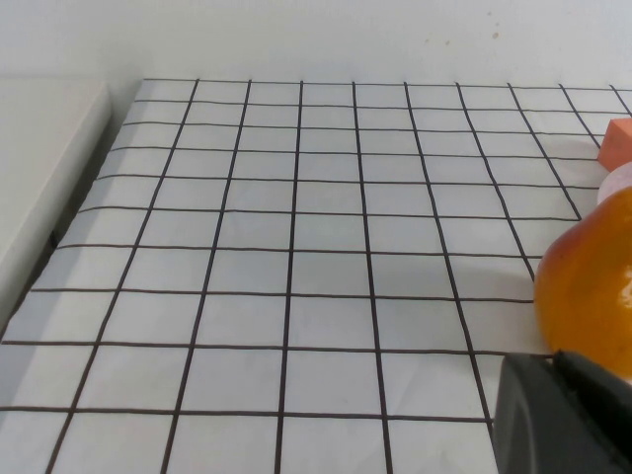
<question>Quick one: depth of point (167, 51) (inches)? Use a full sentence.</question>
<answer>Point (167, 51) sits 23.0 inches from the camera.</answer>
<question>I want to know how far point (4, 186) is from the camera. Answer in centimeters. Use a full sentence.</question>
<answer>Point (4, 186) has a depth from the camera of 45.0 centimeters.</answer>
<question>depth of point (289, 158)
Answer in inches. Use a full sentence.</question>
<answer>Point (289, 158) is at a depth of 20.0 inches.</answer>
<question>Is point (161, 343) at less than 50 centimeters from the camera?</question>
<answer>Yes.</answer>
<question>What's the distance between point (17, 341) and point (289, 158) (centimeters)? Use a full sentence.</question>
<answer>The segment joining point (17, 341) and point (289, 158) has a length of 25.2 centimeters.</answer>
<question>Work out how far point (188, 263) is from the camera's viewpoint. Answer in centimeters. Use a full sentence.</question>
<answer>From where the picture was taken, point (188, 263) is about 40.5 centimeters away.</answer>
